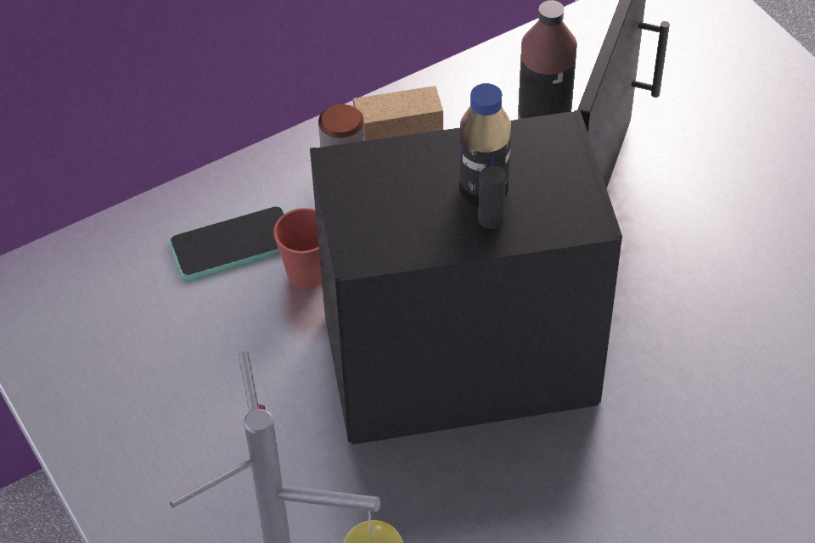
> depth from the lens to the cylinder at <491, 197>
1.61 meters
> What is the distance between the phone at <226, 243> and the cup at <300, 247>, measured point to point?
0.09 meters
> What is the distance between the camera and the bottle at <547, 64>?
2.01 meters
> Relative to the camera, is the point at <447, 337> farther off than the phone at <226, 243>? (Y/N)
N
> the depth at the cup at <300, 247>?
1.98 meters
